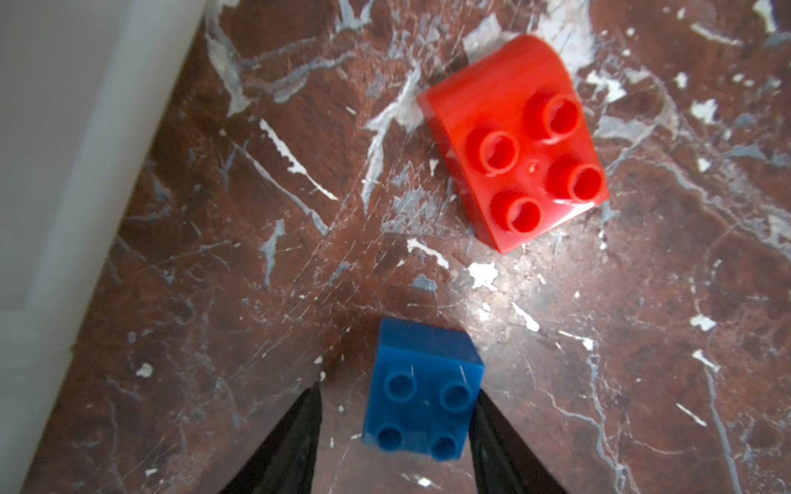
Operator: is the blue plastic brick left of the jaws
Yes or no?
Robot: No.
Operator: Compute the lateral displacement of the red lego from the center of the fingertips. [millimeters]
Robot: Best guess: 28 millimeters to the right.
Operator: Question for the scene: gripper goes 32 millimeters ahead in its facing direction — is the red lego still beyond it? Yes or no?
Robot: No.
